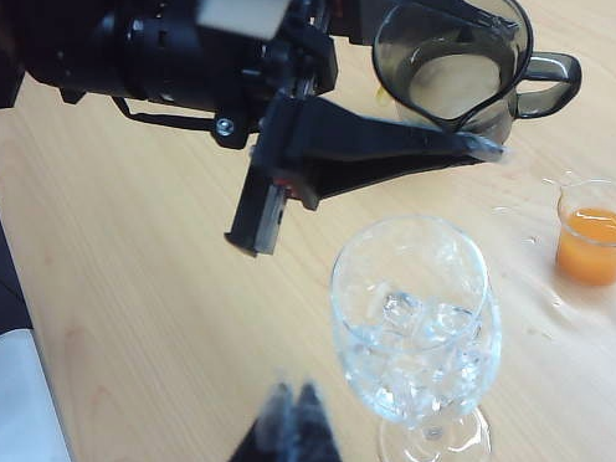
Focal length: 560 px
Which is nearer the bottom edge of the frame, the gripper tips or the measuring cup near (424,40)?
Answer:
The gripper tips.
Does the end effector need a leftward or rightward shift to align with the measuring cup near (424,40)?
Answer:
right
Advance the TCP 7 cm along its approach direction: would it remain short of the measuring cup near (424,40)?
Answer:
Yes.
